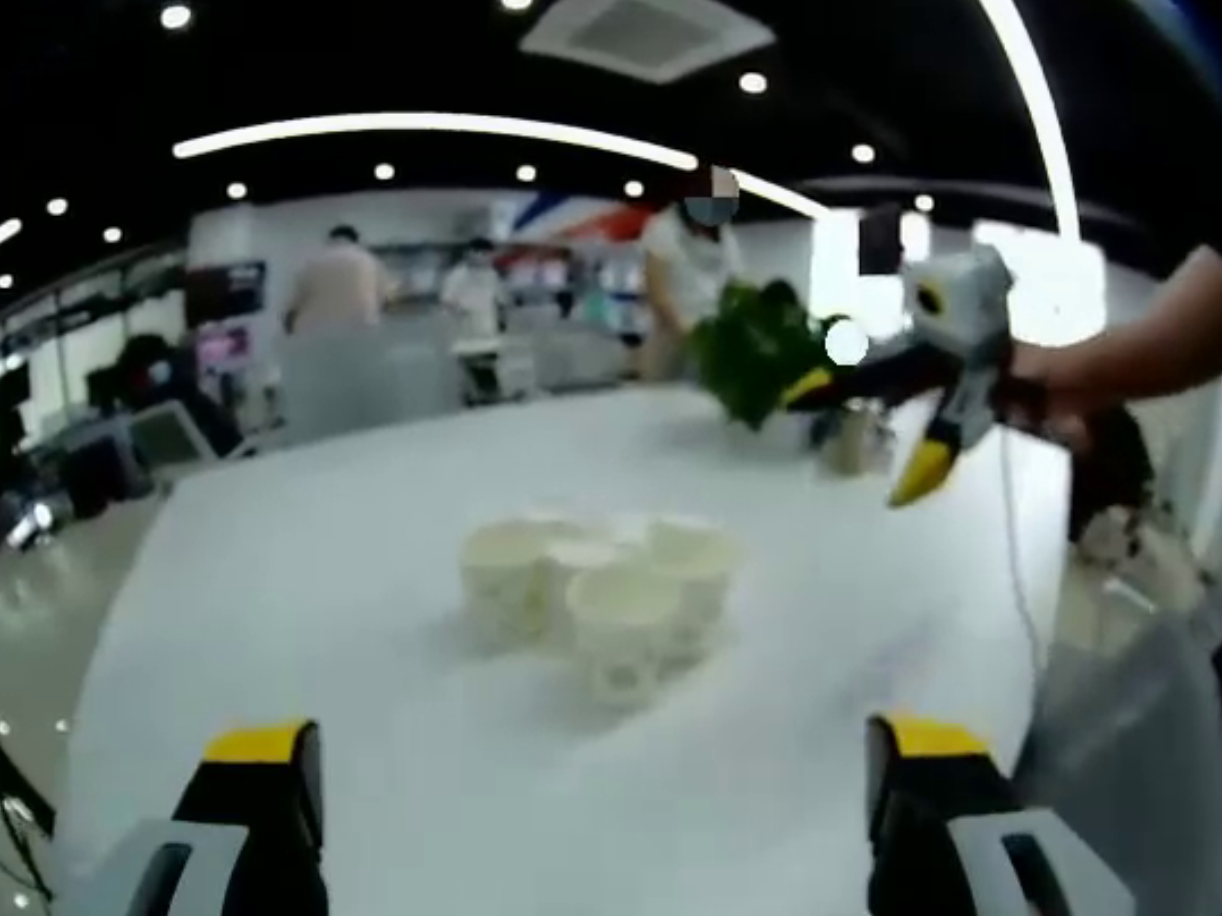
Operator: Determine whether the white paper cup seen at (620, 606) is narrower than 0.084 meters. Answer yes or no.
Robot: yes
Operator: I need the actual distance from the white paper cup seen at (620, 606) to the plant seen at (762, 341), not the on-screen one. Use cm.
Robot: 57.8 centimeters
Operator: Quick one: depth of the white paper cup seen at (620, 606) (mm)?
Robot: 304 millimeters
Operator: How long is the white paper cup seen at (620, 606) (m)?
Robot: 0.098 meters
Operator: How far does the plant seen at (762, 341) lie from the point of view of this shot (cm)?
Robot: 69.4 centimeters
